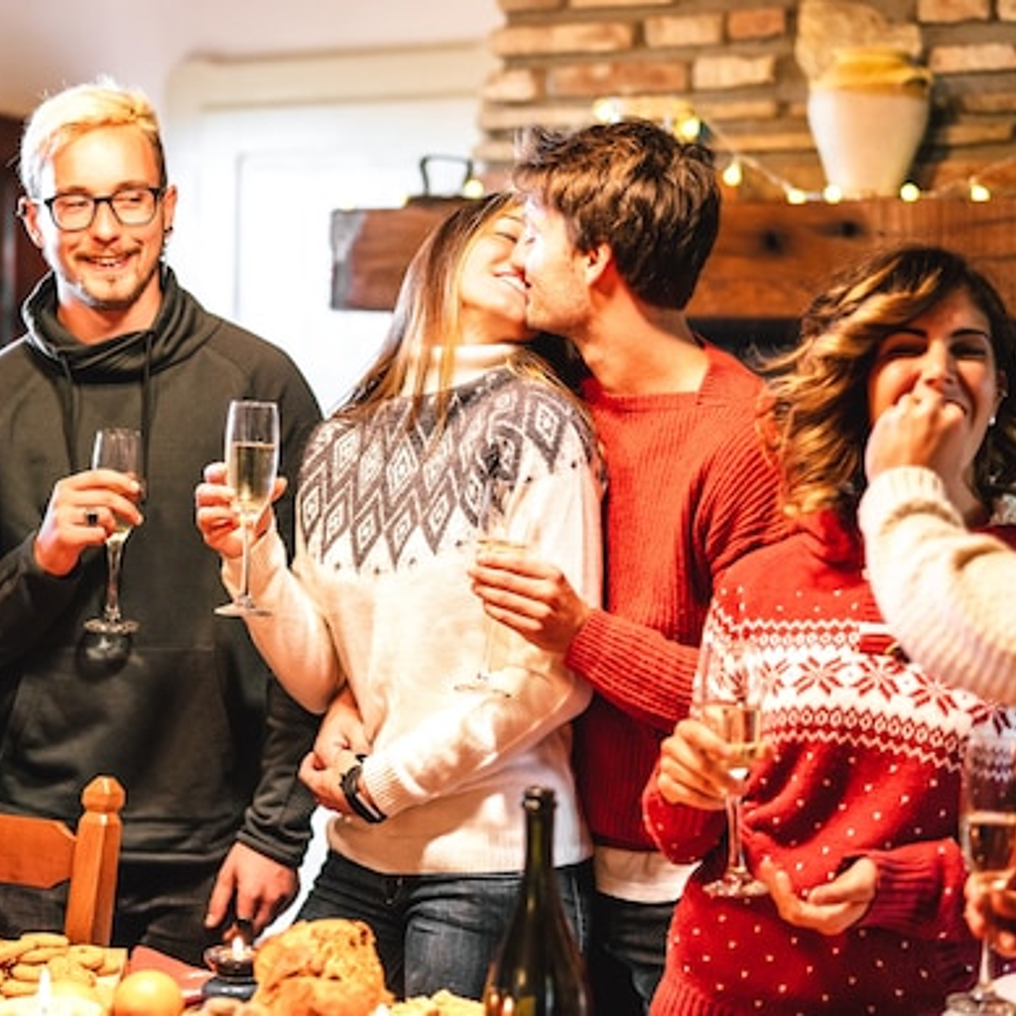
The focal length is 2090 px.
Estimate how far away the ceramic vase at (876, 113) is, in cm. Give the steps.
Edge pixels: (868, 46), (868, 198)
Physical span ≈ 32.7 cm
Apparent span = 198 - 46 = 152 px
Distance from the camera = focal length × physical span / apparent span = 2090 × 32.7 / 152 = 449.6 cm
